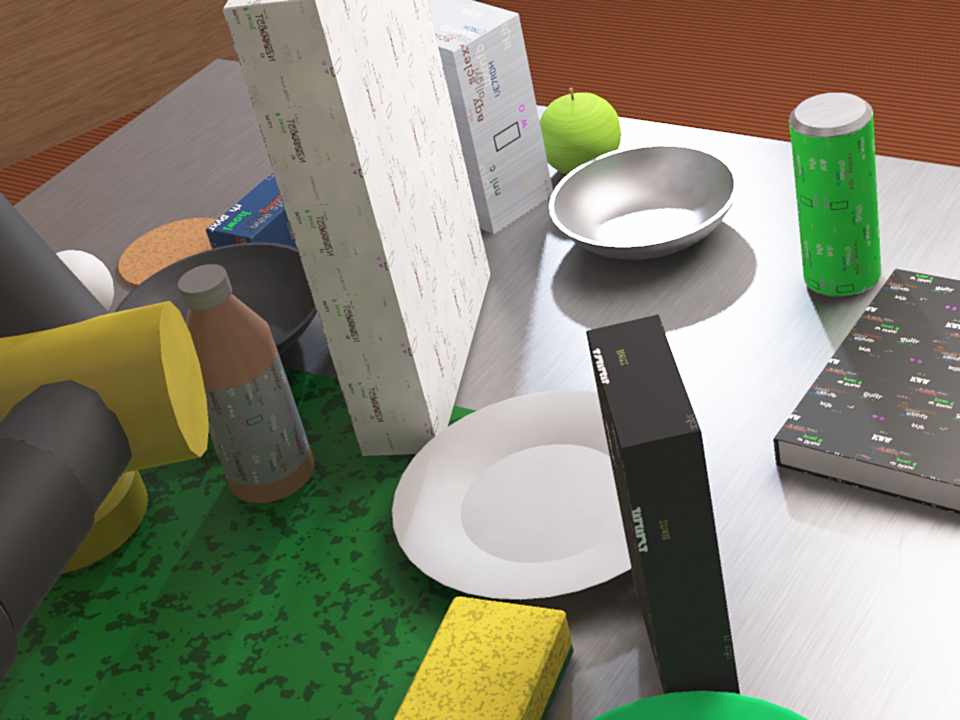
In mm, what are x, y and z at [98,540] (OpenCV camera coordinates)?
(-241, 114, 1013)

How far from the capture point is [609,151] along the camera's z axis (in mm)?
1265

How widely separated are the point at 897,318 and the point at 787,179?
23.0 centimetres

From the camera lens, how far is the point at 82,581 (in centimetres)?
101.2

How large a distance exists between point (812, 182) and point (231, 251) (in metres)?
0.45

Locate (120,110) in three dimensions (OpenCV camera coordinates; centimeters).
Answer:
(-81.4, -56.5, 362.3)

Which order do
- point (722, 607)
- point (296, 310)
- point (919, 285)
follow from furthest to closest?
point (296, 310), point (919, 285), point (722, 607)

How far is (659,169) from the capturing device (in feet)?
4.07

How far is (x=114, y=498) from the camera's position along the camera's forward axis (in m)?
1.02

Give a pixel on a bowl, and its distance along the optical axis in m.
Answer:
(644,200), 1.237 m

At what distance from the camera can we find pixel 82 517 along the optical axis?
0.72m

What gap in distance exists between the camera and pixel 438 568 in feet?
3.07

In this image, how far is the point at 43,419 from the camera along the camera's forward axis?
2.401 feet

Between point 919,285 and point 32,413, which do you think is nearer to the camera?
point 32,413

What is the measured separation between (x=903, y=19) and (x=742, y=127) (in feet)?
1.62

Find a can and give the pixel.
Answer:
(836, 194)

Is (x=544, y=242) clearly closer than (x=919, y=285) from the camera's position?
No

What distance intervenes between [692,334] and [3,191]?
2.65m

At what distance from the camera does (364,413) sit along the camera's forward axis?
3.388 ft
